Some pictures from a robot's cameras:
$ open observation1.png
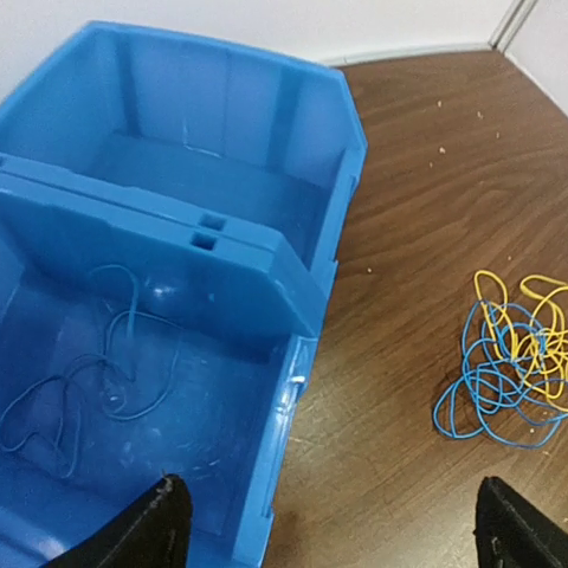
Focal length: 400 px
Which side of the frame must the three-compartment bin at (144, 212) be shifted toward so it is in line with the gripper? right
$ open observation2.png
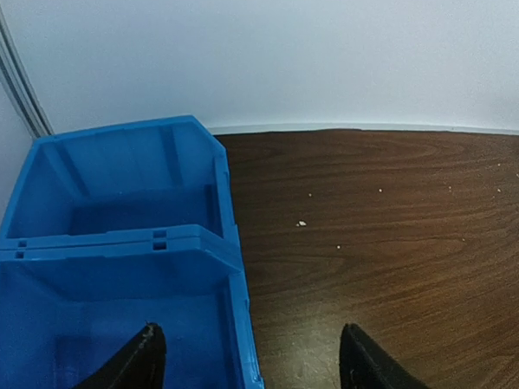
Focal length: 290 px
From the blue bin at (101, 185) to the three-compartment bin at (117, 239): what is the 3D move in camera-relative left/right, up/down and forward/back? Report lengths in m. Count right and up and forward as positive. [+0.093, -0.046, -0.143]
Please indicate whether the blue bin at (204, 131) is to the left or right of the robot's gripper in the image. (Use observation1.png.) left
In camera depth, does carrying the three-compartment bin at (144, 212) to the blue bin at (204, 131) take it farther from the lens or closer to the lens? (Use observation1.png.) farther
